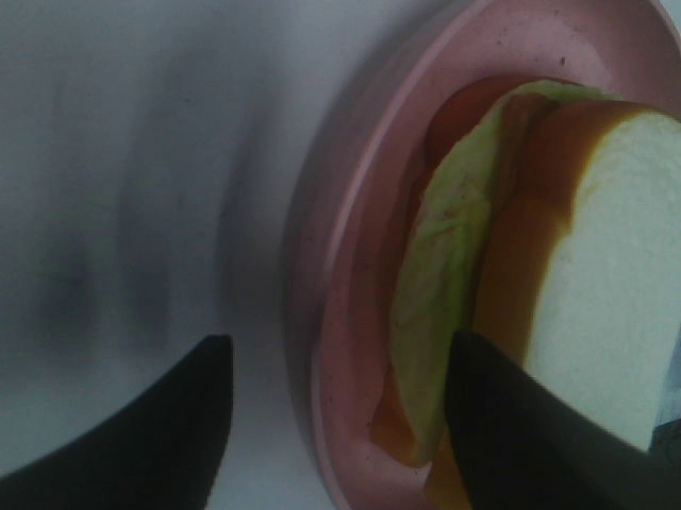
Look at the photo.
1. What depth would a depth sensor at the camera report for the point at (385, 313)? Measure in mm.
174 mm, roughly.
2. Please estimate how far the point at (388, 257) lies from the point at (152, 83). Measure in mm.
Straight line: 85 mm.
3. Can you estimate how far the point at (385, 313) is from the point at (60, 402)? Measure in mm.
About 95 mm.
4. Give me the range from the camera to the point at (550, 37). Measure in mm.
The point at (550, 37) sits about 184 mm away.
